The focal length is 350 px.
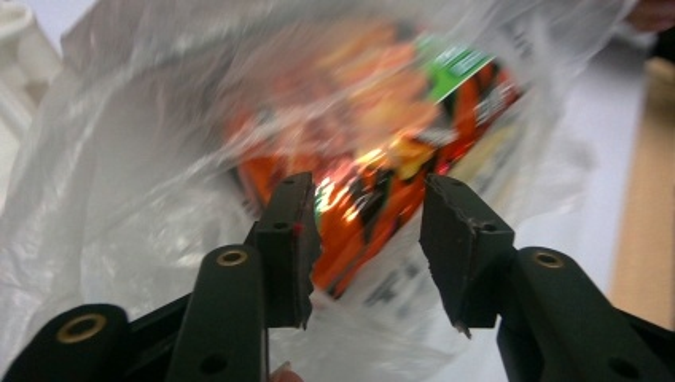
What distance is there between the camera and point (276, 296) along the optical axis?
79mm

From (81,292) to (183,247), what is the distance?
1.88 inches

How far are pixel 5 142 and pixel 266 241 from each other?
0.235m

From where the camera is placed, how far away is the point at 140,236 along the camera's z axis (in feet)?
0.576

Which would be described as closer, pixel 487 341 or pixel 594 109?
pixel 487 341

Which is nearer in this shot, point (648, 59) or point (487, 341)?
point (487, 341)

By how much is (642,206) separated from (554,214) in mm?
59

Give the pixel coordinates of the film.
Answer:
[120, 198]

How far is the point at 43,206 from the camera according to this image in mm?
170

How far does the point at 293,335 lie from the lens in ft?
0.493

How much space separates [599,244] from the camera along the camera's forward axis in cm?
18.7

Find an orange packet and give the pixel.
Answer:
(374, 159)

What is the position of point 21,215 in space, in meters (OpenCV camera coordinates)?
(-0.153, 0.012, 0.165)

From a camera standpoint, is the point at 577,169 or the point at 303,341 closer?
the point at 303,341

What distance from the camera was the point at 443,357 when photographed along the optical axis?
147 millimetres

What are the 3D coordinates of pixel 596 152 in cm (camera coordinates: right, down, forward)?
(17.1, -2.6, 22.7)

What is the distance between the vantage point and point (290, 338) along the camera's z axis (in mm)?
149

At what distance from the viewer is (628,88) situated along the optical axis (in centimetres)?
26.8
